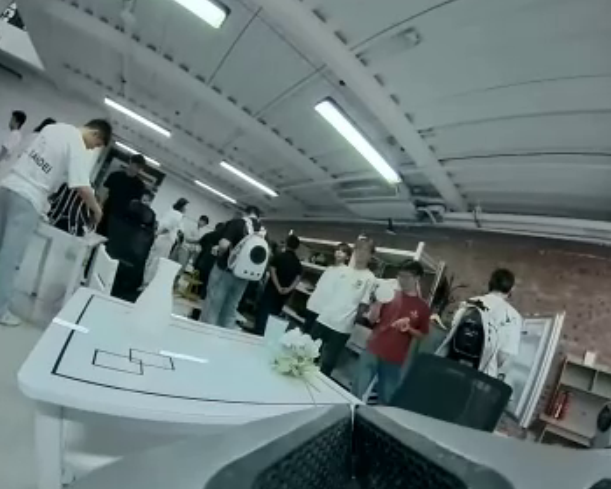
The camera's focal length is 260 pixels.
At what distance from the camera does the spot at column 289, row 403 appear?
0.55 m

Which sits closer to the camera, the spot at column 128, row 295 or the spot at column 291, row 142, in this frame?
the spot at column 128, row 295

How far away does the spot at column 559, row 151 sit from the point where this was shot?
1.56 m

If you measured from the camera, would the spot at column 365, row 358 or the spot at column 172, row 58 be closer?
the spot at column 365, row 358

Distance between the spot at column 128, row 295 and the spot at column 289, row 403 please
2.03 m

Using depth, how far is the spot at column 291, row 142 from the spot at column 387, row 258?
2.16 m

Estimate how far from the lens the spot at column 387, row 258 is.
3.35 m

